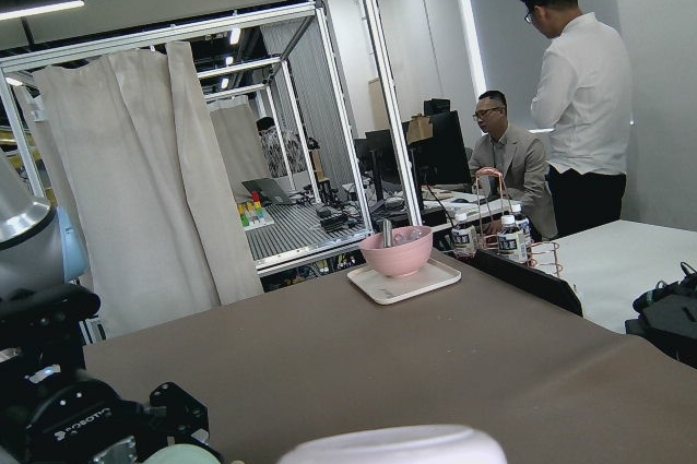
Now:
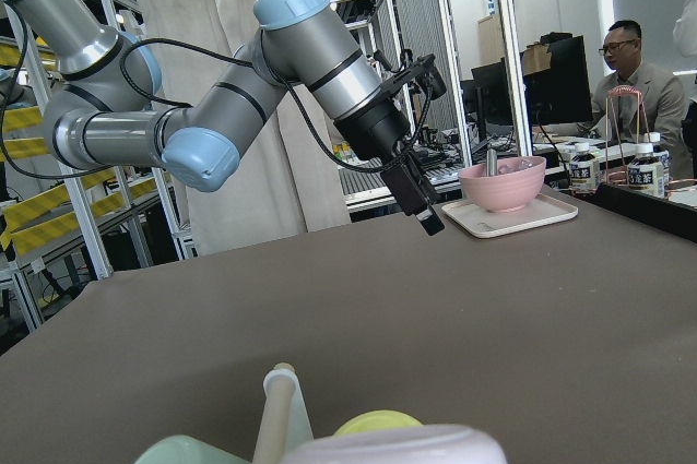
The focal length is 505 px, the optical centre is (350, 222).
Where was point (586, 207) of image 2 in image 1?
[467, 271]
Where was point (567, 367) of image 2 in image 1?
[455, 422]
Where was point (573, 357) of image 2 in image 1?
[459, 413]
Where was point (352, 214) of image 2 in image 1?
[262, 278]
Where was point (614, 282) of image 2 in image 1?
[489, 342]
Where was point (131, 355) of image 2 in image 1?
hidden
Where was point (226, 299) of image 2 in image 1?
[149, 384]
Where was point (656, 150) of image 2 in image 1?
[518, 218]
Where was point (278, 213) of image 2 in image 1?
[187, 282]
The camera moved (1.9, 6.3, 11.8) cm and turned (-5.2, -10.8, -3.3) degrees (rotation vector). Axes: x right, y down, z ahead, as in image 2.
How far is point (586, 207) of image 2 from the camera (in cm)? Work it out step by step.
In image 1: (467, 271)
Lens distortion: small
Corrected for the turn = (467, 271) rotated by (5.2, 10.8, 3.3) degrees = (570, 236)
Disparity in y = 236 - 207 = 29 px
Pixels from centre = 236 - 222 = 14 px
Depth = (focal length * move down - pixels from centre * move ahead) / disparity = (505 * 6.3 - 14 * 11.8) / 29 = (3181.5 - 165.2) / 29 = 3016.3 / 29 = 104.0 cm
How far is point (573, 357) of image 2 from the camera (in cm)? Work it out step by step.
In image 1: (459, 413)
Lens distortion: small
Corrected for the turn = (459, 413) rotated by (5.2, 10.8, 3.3) degrees = (548, 380)
Disparity in x = 548 - 573 = -25 px
Pixels from centre = 548 - 350 = 198 px
Depth = (focal length * move right - pixels from centre * move ahead) / disparity = (505 * 1.9 - 198 * 11.8) / (-25) = (959.5 - 2336.4) / (-25) = -1376.9 / (-25) = 55.1 cm
